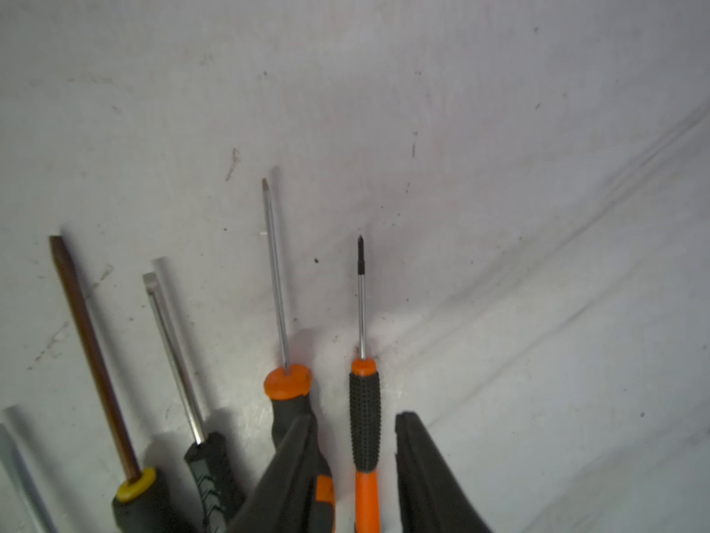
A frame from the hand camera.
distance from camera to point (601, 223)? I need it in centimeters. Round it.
14 centimeters.
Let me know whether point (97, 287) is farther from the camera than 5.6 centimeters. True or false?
True.
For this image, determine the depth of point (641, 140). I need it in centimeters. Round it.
13 centimeters.
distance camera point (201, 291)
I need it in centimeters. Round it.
13 centimeters.
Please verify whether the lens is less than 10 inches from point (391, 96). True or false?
True.
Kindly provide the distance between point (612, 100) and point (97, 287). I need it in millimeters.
229 millimeters.
